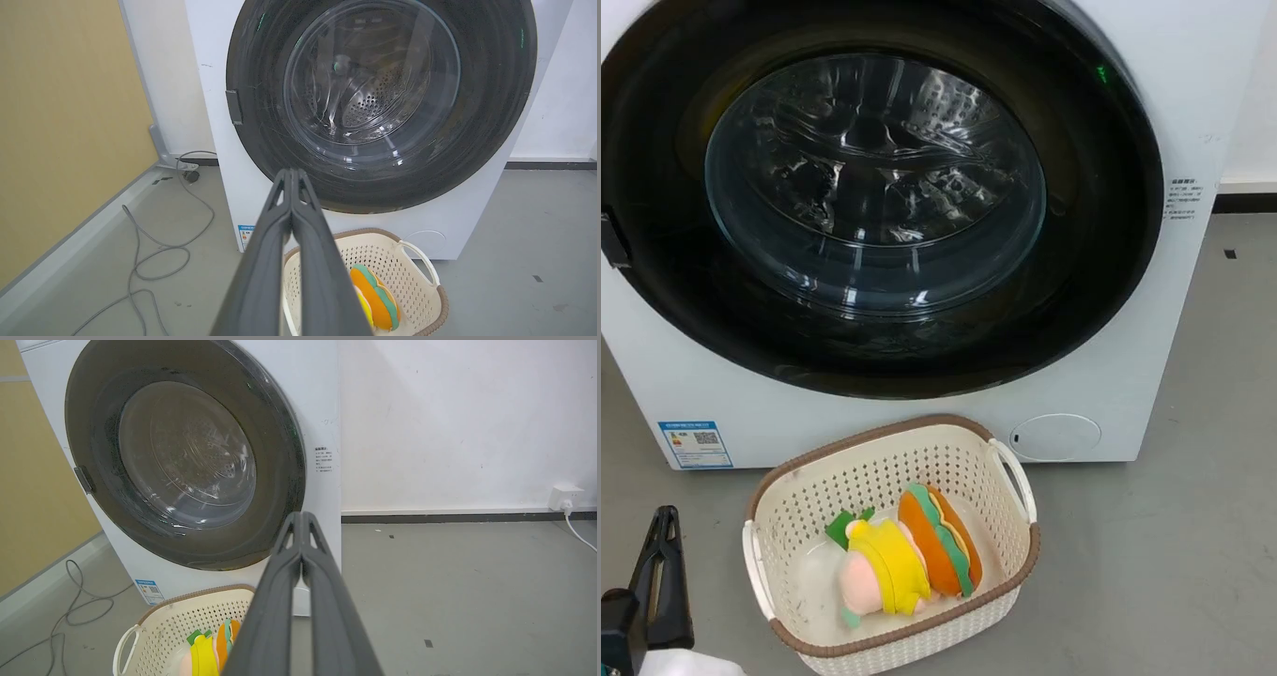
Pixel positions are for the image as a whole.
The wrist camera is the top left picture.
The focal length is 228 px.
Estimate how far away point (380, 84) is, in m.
0.445
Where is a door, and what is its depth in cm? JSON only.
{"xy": [495, 93], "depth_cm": 35.2}
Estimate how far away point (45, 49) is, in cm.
58.8
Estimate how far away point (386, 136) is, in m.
0.488
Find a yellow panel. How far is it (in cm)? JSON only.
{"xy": [60, 117], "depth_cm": 65.5}
